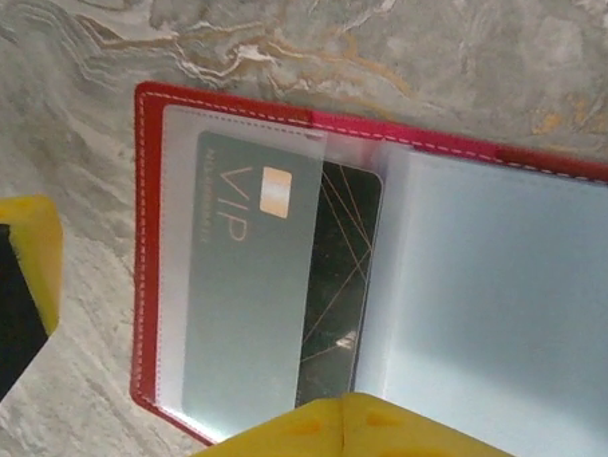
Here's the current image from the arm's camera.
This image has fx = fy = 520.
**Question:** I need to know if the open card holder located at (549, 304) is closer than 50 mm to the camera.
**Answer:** nope

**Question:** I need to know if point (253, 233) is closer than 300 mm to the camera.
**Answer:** yep

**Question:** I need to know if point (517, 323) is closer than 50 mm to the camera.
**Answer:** nope

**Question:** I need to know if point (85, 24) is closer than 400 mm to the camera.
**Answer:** yep

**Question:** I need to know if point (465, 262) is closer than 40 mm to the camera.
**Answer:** nope

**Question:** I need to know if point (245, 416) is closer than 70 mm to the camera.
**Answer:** nope

